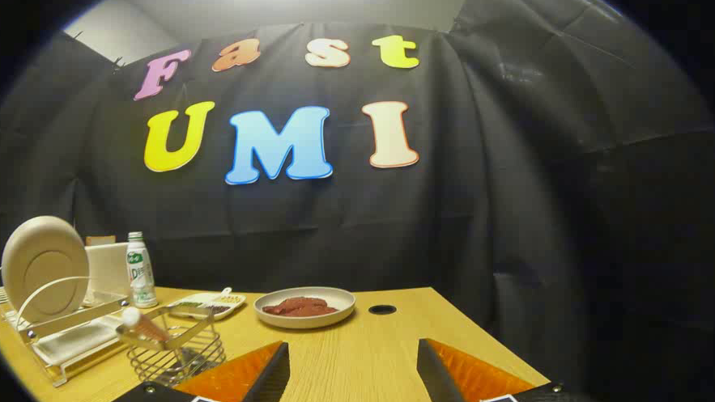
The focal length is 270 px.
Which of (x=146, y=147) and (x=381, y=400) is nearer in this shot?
(x=381, y=400)

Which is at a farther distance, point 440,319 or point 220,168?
point 220,168

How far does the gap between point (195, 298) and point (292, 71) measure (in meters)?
0.960

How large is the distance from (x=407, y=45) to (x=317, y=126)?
0.680m

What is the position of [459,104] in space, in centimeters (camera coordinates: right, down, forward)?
(38.5, -44.0, 91.3)

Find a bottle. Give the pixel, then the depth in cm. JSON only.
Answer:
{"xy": [140, 270], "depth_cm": 43.4}

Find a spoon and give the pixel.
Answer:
(142, 327)

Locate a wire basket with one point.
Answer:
(177, 353)

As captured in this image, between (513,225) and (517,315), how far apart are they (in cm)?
30.6

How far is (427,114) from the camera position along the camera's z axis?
3.017ft

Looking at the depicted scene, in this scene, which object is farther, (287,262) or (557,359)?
(287,262)

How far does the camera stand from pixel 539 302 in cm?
54.4

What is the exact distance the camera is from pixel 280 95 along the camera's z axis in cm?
89.2

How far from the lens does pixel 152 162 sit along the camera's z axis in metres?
0.768

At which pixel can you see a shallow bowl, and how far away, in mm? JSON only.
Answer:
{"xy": [306, 307], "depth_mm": 435}

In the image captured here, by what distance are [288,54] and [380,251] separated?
99.2cm

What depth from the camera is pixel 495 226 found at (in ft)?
2.500

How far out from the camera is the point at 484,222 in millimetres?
795

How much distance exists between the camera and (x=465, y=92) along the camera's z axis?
914 mm

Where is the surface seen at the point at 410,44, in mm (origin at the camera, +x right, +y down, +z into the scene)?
(241, -864, 1030)

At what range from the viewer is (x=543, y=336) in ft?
1.615

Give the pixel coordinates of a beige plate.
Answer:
(44, 266)

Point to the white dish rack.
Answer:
[75, 336]
